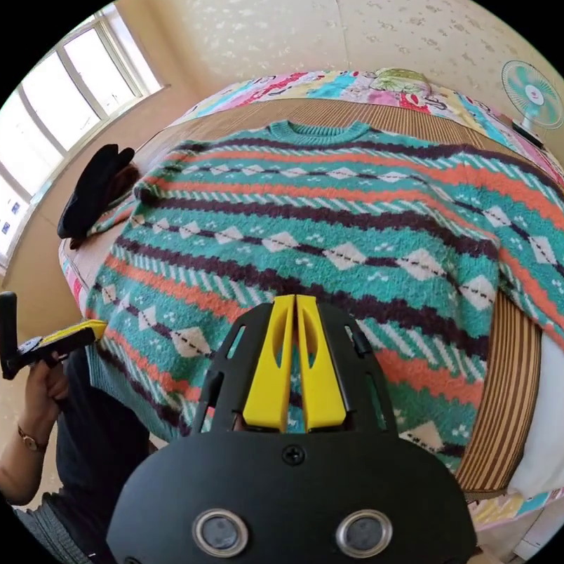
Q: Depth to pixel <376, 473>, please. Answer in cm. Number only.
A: 3.2
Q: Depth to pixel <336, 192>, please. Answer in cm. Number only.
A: 26.9
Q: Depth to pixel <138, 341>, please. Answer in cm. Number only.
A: 21.4
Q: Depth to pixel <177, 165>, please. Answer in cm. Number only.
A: 40.0
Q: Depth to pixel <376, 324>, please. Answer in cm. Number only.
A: 16.4
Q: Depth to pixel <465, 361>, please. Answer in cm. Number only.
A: 12.4
